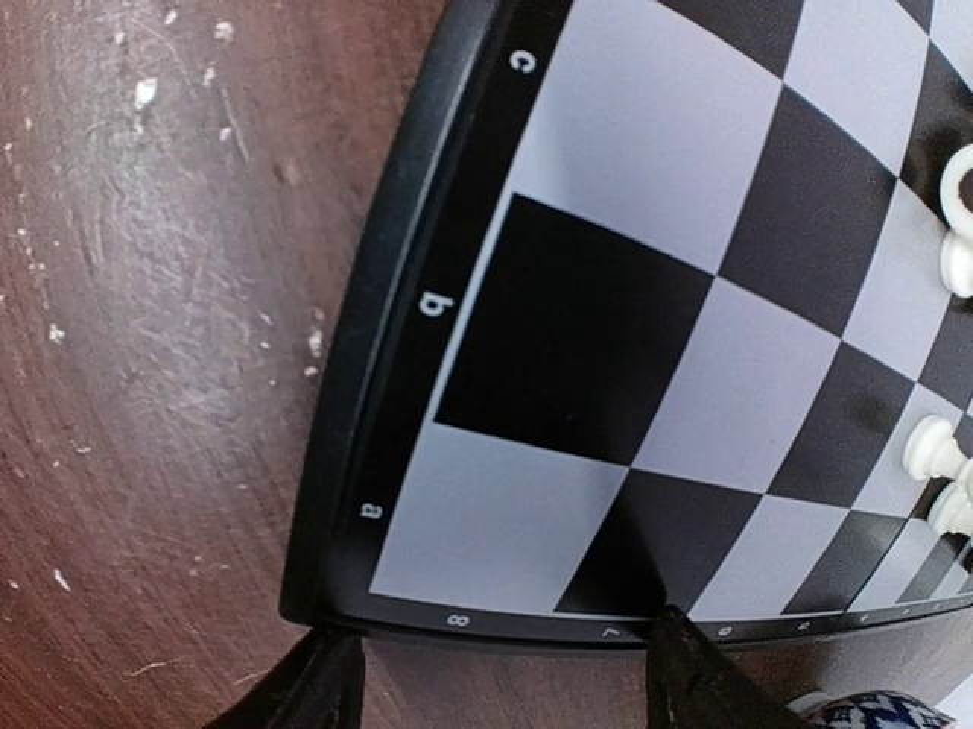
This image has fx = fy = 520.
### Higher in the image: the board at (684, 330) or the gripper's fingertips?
the board at (684, 330)

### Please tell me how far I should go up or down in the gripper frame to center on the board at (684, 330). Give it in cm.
up by 5.9 centimeters

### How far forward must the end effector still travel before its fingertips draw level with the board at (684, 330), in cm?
~1.3 centimeters

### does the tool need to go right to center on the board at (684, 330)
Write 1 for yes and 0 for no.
1

